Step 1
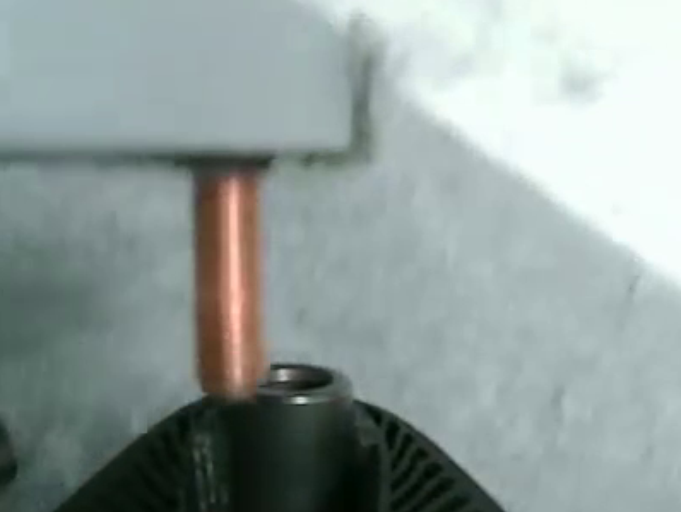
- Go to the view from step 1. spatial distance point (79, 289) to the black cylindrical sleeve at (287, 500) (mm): 181
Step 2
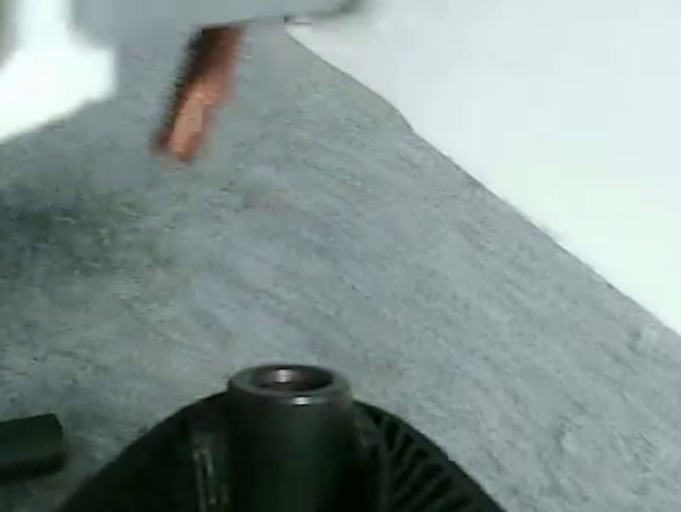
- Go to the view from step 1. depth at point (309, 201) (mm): 363
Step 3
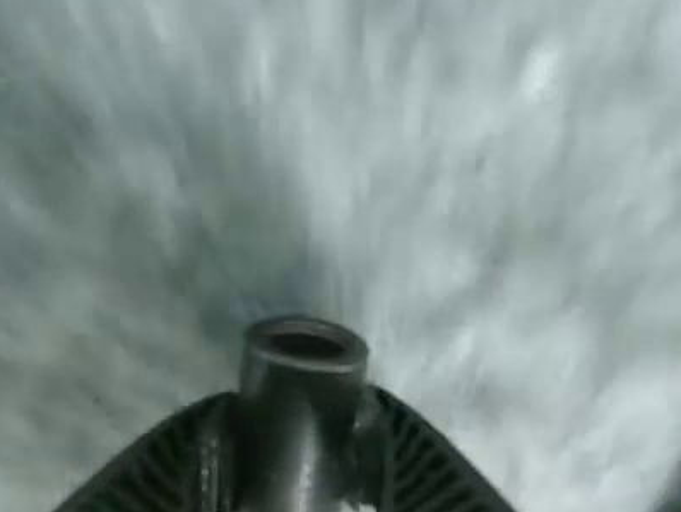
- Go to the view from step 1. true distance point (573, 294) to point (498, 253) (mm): 42
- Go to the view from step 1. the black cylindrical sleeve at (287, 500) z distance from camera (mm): 109
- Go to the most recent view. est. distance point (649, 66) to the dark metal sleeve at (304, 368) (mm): 61
